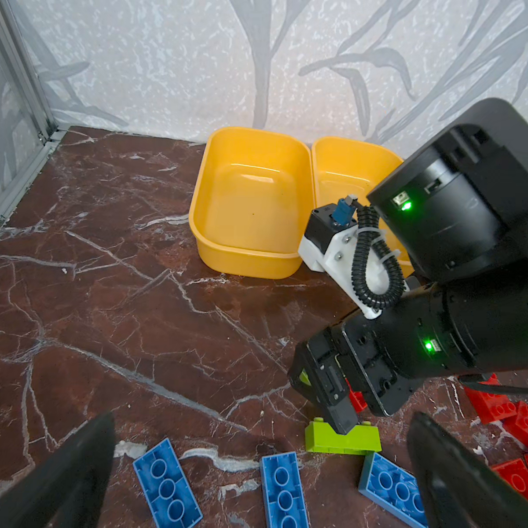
- L/R offset to the yellow tub at (254, 189): Left 0.4 centimetres
- the blue brick at (172, 503) left/right of gripper: Left
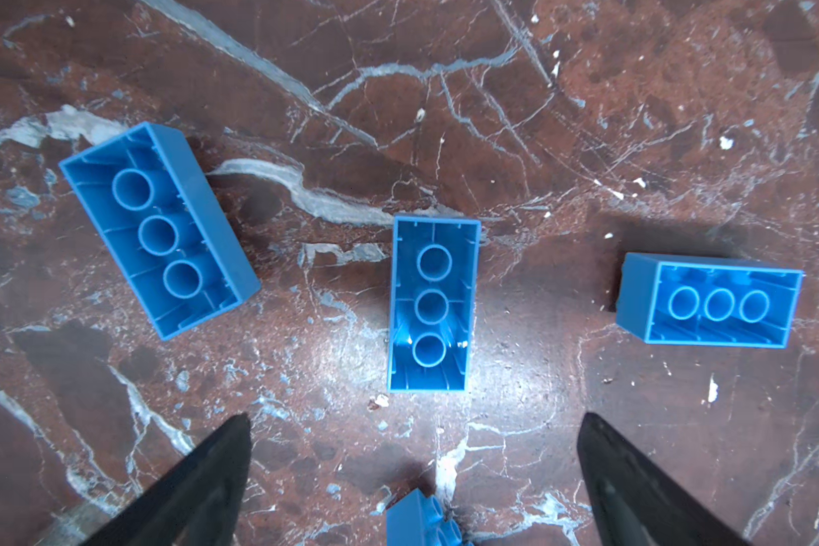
- L/R offset to the blue brick at (436, 245): Right 1.0 centimetres
- the blue lego at (138, 182) left/right of gripper: Left
